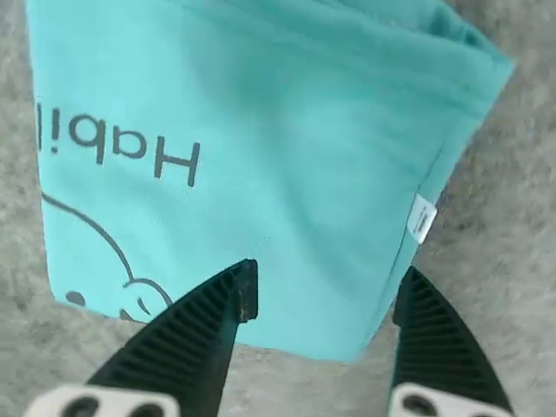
Operator: Tell me the distance between pixel (143, 225) and pixel (458, 229).
a: 14.3 cm b: 3.1 cm c: 6.7 cm
Robot: a
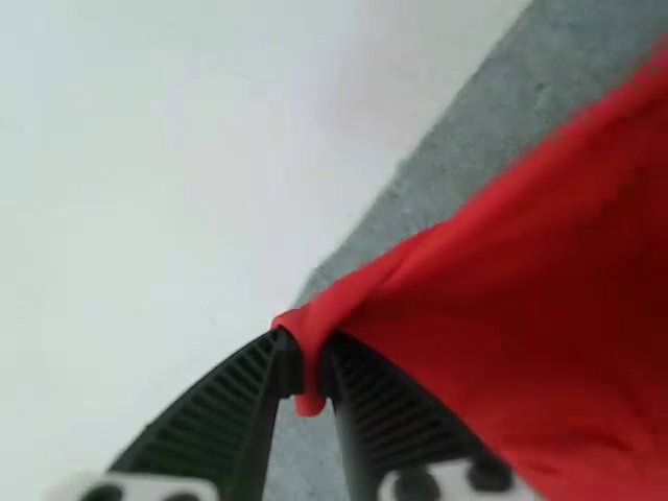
Operator: Tell me the distance between pixel (389, 97) and pixel (433, 73).
a: 1.9 cm b: 3.3 cm
Robot: b
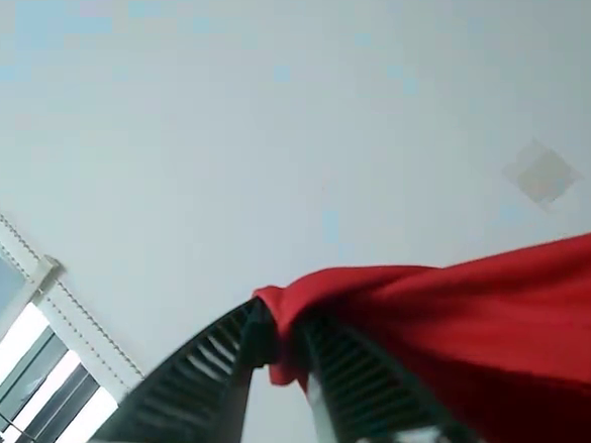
Operator: Tell me the distance between pixel (389, 391) and pixel (63, 182).
a: 20.3 cm b: 10.3 cm c: 39.9 cm d: 78.5 cm
Robot: d
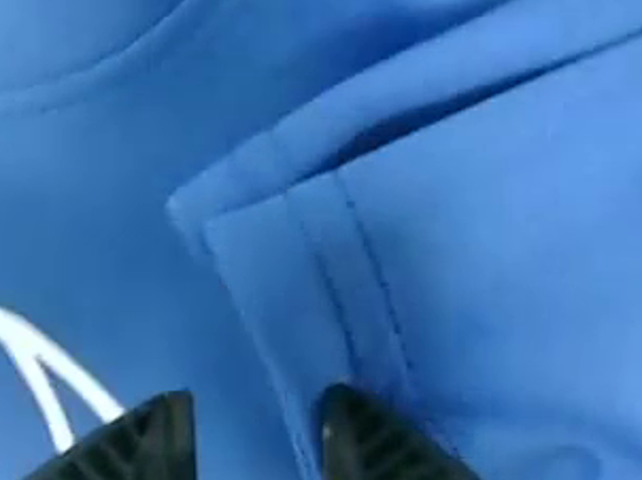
Operator: Tell me the distance between pixel (228, 389) and pixel (103, 338). In centimetres, please.
Robot: 2.2 cm
